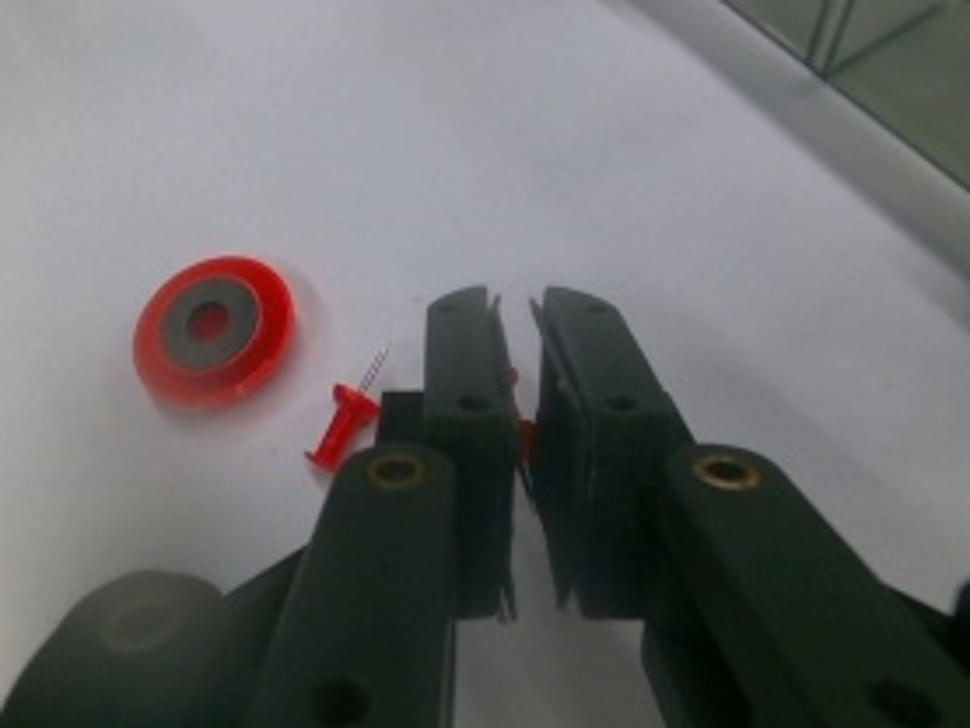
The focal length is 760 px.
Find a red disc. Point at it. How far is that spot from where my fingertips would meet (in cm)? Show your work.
Where the fingertips would meet: at (510, 351), depth ≈ 11.2 cm
Red disc: at (211, 334), depth ≈ 13.2 cm
Forward = object depth - fingertip depth = 13.2 - 11.2 = 2.0 cm
Right of the fingertips ≈ -5.0 cm
Down from the fingertips ≈ -0.2 cm
Straight-line distance = √(forward² + right² + down²) = √(2.0² + (-5.0)² + (-0.2)²) = 5.4 cm
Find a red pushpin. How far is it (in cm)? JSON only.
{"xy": [355, 411], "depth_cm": 12.3}
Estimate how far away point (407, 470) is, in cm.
7.2
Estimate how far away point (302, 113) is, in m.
0.164
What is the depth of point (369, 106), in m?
0.161
